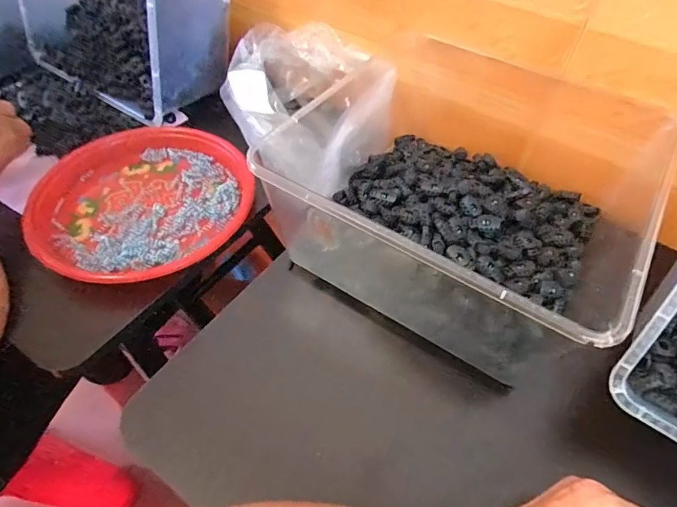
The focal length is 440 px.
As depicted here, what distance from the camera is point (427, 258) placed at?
11.86 inches

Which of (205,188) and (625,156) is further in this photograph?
(205,188)

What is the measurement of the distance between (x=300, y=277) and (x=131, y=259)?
180 millimetres

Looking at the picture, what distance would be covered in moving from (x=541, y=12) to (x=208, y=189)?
1.332 feet

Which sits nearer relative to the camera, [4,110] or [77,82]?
[4,110]

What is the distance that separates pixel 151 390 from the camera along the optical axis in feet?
1.248

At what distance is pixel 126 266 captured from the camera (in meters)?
0.460

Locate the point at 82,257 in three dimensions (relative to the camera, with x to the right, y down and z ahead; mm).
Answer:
(-271, 4, 466)

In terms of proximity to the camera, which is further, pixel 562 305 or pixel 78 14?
pixel 78 14

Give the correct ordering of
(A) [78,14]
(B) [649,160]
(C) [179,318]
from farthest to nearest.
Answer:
(A) [78,14], (C) [179,318], (B) [649,160]

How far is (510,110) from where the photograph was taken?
0.526 meters

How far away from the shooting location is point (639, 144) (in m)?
0.443

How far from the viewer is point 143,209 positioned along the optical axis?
1.675 ft

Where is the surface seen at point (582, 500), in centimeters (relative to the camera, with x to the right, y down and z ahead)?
(15.6, 15.9, 28.2)

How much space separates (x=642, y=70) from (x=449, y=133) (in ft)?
0.704

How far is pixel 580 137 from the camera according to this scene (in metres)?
0.483

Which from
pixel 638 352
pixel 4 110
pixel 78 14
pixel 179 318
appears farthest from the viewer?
pixel 78 14

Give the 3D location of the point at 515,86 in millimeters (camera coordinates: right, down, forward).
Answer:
(203, -192, 504)

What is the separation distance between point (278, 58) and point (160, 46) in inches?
5.97

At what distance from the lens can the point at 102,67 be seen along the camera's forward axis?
0.623 m

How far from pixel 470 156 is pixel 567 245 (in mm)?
177

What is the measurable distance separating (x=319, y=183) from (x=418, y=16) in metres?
0.221

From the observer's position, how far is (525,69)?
48.3 cm
